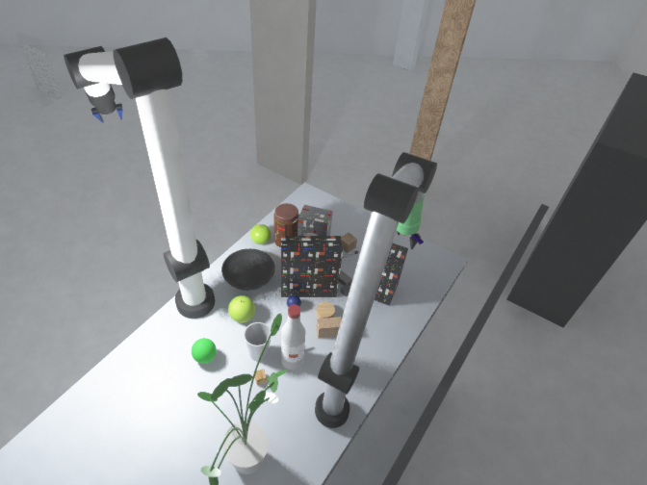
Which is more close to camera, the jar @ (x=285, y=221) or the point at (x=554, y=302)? The jar @ (x=285, y=221).
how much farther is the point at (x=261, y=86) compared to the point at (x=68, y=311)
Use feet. 1.5 ft.
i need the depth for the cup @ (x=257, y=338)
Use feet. 4.2 ft.
